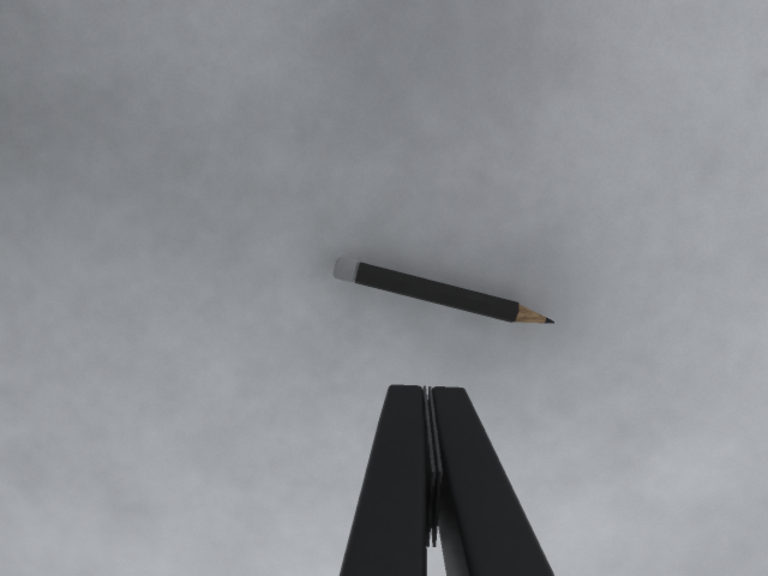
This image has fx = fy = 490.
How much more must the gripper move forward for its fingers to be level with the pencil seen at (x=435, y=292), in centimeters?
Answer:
6.7 centimeters.
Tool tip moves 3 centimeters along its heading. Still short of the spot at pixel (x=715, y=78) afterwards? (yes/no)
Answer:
Yes.
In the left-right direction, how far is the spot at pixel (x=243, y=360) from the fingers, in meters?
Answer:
Left by 0.073 meters.
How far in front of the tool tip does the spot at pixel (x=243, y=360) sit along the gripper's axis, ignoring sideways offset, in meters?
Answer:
0.078 meters.
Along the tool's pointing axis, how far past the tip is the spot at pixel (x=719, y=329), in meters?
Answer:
0.073 meters.
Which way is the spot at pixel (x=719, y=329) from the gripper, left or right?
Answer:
Right.
